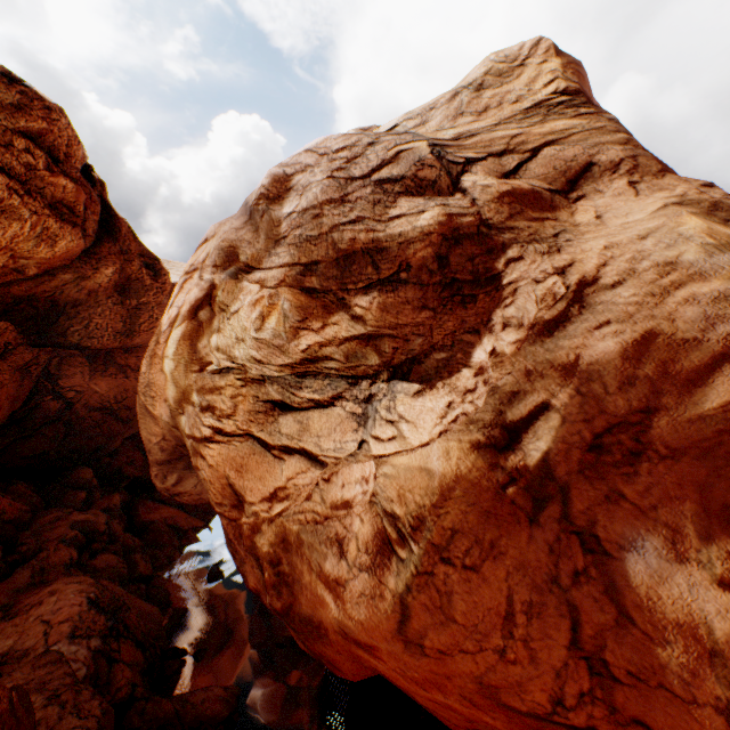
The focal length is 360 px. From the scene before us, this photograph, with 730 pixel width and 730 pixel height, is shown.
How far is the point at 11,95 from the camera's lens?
1923 centimetres

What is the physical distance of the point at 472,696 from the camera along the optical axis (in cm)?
814

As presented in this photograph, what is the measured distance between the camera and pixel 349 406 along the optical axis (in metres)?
10.9

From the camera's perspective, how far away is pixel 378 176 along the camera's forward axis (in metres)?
13.2

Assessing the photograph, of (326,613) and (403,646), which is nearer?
(403,646)

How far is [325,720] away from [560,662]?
20525 millimetres

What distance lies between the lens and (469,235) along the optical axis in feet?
36.5

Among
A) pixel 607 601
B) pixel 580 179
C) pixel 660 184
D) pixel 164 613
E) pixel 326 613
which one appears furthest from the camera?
pixel 164 613

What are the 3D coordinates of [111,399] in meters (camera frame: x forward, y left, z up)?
(29.91, 20.79, -2.85)

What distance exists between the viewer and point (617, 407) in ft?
27.0

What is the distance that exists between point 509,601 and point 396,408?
5029mm

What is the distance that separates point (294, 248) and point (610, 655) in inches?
556

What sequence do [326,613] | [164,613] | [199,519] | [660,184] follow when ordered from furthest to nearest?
1. [199,519]
2. [164,613]
3. [660,184]
4. [326,613]

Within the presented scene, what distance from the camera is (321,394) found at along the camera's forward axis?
11.5 meters

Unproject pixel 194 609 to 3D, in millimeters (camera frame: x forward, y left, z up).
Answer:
(28000, 13081, -18769)

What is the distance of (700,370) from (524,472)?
13.7 feet

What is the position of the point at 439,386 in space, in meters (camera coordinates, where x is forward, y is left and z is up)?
(10.45, -2.14, -0.60)

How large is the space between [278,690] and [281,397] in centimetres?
2200

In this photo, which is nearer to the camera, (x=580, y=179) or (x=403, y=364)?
(x=403, y=364)

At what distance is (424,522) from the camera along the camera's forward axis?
8.40 metres

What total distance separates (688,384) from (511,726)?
8.36 meters

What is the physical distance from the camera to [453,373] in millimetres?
10438

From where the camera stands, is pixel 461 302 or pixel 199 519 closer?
pixel 461 302
